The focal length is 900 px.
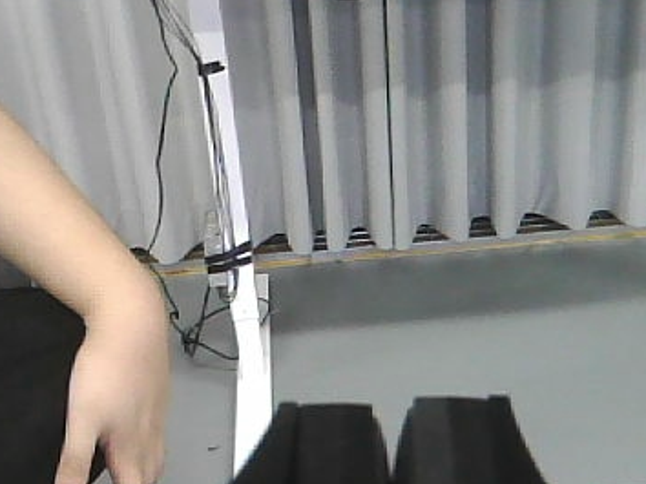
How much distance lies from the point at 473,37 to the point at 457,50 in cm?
5.0

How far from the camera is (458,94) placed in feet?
5.924

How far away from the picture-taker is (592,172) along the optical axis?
1.914 meters

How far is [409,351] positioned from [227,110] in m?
0.593

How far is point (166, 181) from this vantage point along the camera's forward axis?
1.899m

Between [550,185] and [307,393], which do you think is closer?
[307,393]

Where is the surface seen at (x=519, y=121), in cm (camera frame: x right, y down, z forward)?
(40.9, -25.1, 185.0)

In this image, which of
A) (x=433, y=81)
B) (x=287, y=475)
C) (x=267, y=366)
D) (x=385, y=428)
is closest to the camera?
(x=287, y=475)

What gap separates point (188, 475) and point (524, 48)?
1040mm

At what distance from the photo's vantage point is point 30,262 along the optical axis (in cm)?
59.2

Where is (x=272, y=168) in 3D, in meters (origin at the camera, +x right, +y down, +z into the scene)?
(-0.106, -0.153, 1.905)

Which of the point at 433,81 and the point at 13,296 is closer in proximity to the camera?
the point at 13,296

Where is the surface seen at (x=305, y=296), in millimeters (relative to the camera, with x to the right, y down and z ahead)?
(-37, 115, 1865)

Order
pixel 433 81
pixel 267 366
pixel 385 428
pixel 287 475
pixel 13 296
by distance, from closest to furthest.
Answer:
1. pixel 287 475
2. pixel 13 296
3. pixel 385 428
4. pixel 267 366
5. pixel 433 81

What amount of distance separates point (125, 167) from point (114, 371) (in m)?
1.396

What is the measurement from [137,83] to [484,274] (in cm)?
80.4

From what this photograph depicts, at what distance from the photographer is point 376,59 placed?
5.761 ft

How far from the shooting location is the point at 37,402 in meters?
0.578

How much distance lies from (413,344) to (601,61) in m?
0.706

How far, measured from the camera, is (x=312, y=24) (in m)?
1.723

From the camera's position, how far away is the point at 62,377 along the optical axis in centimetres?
59.1

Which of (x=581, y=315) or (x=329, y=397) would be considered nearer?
(x=329, y=397)

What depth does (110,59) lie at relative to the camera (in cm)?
178.5
